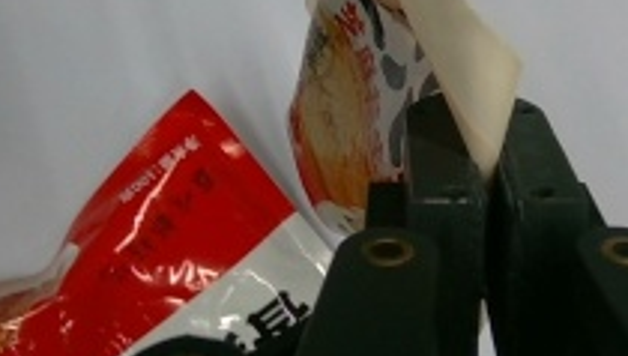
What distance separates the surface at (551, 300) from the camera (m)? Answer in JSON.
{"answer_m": 0.076}
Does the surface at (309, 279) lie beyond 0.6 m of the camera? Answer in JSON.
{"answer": false}
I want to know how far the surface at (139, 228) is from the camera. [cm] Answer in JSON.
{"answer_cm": 26.3}
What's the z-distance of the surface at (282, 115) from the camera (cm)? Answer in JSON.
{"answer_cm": 29.4}
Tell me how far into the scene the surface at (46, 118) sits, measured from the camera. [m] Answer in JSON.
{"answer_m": 0.286}
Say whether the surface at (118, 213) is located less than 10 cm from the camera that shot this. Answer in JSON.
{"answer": false}
